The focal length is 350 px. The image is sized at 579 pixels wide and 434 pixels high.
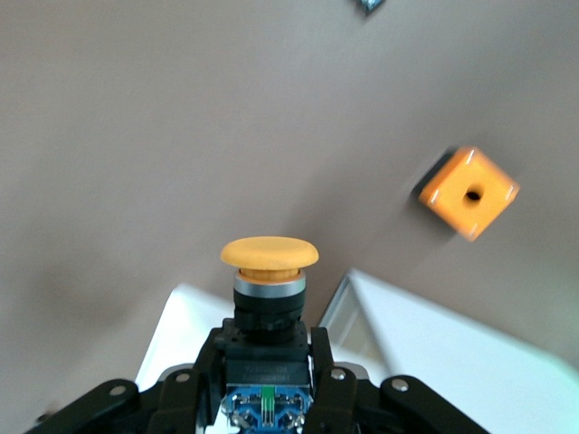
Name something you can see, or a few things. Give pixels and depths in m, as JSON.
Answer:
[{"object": "yellow button", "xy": [269, 276], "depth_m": 0.141}]

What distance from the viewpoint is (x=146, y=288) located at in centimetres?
51.2

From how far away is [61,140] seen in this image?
1.508 feet

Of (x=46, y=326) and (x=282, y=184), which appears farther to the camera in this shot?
(x=46, y=326)

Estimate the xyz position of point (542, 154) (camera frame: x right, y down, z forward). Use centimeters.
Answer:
(33.2, -8.5, 45.9)

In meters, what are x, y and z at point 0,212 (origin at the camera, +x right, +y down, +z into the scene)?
(-0.407, -0.009, 0.485)

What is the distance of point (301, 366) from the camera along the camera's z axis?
13.8 cm

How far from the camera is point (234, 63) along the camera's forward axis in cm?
43.4

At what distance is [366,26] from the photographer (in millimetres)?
422

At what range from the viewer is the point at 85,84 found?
44.2cm

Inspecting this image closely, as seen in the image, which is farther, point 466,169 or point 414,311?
point 414,311

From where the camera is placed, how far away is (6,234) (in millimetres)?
493

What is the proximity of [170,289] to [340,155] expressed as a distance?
310mm

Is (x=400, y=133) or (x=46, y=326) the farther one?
(x=46, y=326)

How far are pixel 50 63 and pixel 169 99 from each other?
15.4 centimetres

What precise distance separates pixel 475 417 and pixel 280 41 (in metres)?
0.430

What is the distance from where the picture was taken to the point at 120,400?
10.3 centimetres

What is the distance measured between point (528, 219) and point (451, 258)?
0.381 ft
